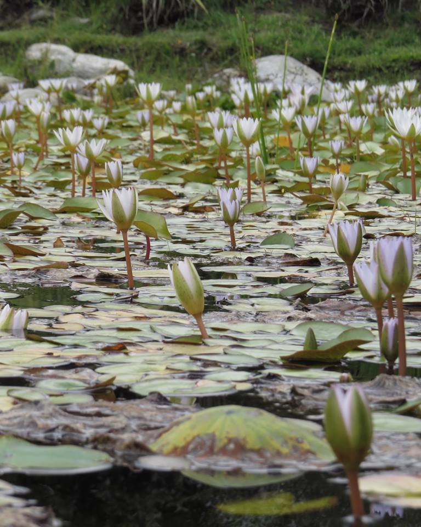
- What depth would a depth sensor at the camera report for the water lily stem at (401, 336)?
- It's 1.37 m away.
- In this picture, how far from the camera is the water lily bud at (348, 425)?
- It's 0.99 m away.
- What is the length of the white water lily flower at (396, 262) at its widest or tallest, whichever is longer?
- Estimated 0.07 m.
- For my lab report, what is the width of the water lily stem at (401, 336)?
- The water lily stem at (401, 336): about 0.01 m.
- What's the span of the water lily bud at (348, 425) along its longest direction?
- 0.08 m, roughly.
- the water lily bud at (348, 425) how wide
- Around 0.04 m, I'd say.
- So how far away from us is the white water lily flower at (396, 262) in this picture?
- 1.30 m from the camera.
